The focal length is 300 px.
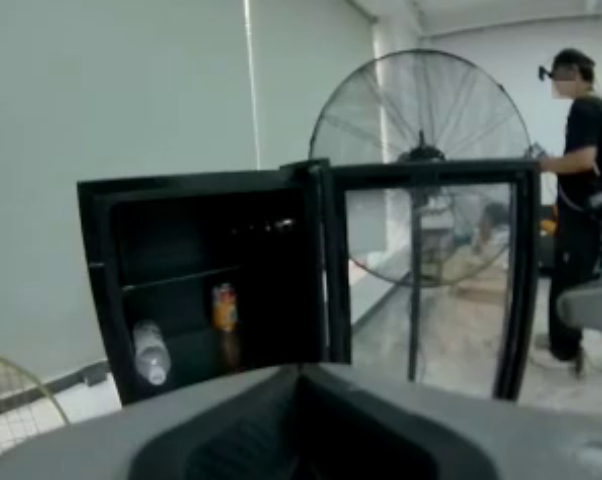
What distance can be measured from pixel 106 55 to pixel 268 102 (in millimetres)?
798

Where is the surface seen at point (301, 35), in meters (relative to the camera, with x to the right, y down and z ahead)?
(0.008, -1.213, 1.594)

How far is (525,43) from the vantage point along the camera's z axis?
2440 mm

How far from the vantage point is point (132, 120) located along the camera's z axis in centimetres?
89.6

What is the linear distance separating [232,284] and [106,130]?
0.640 meters

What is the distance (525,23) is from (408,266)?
365.7 cm

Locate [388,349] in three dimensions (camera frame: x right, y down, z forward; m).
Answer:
(0.181, 0.228, 0.610)

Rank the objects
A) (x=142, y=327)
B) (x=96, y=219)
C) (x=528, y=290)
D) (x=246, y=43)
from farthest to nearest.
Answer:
(x=246, y=43) → (x=142, y=327) → (x=528, y=290) → (x=96, y=219)

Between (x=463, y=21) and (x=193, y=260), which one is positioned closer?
(x=193, y=260)

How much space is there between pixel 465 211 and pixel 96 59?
1103 mm

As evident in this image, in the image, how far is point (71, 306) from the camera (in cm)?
79.1

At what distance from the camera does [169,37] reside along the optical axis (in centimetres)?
95.0

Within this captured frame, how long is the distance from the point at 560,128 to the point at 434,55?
2756mm

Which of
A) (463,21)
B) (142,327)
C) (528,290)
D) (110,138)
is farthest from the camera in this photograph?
(463,21)

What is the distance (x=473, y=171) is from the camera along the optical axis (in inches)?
18.73

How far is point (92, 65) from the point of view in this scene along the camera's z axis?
75.4 cm

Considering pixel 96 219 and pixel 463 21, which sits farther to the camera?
pixel 463 21

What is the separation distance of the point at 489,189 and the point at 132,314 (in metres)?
0.749

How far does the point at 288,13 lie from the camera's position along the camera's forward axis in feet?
4.900

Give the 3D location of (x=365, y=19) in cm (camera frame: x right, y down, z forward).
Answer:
(59.8, -196.8, 233.1)

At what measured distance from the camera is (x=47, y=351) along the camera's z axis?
73.0cm

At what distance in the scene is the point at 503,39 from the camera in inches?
100.75

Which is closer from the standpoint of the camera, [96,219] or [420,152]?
[96,219]
